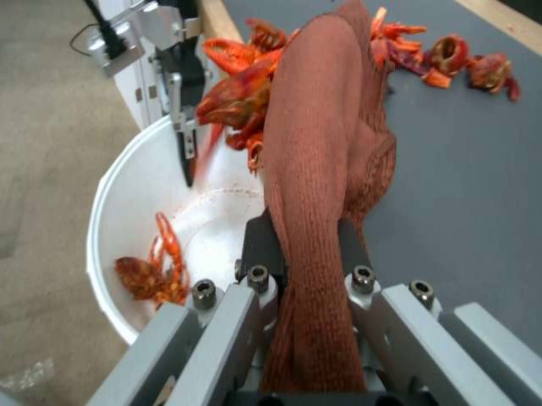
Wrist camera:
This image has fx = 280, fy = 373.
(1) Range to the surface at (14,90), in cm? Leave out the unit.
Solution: 127.9
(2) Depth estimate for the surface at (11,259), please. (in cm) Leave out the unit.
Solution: 87.2
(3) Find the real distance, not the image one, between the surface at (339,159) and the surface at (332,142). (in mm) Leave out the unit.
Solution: 7
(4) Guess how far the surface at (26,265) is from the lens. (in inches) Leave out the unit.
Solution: 34.3
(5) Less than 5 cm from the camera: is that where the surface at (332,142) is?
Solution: No.
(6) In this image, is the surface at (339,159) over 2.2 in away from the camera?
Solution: Yes.
